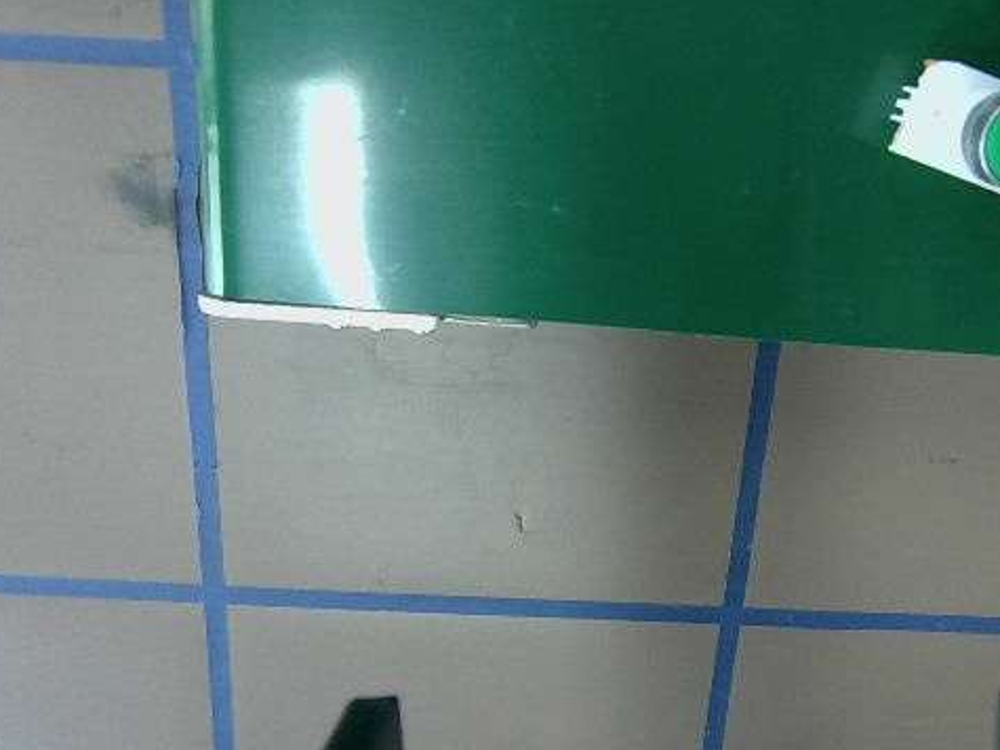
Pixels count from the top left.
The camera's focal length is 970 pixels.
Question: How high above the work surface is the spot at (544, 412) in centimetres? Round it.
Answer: 0 centimetres

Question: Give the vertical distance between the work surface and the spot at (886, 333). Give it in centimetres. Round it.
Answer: 7 centimetres

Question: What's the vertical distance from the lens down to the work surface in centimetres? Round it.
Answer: 39 centimetres

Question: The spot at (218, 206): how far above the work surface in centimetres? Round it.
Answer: 7 centimetres

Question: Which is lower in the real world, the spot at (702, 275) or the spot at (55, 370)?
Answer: The spot at (55, 370)

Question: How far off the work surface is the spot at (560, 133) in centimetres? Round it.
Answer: 7 centimetres

